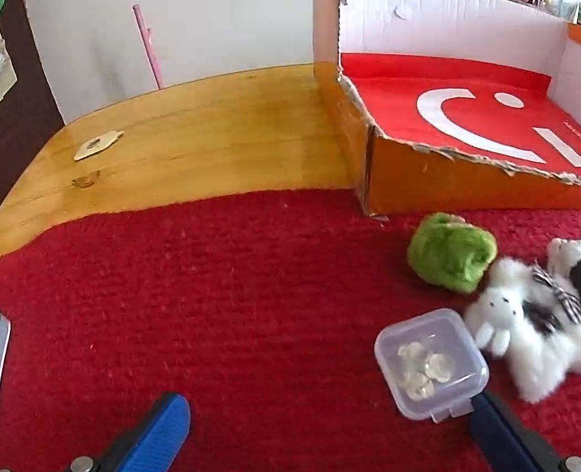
- What is the distance between point (517, 317) and point (578, 277), measured point to point? (Unit: inches) Round it.
- Estimated: 2 inches.
- camera to point (474, 131) distance pls
(Unit: inches) Round it.
- Roughly 9 inches from the viewpoint.
- For the log: distance between point (358, 100) and point (474, 131)? (Unit: inches) Round it.
- I get 5 inches.
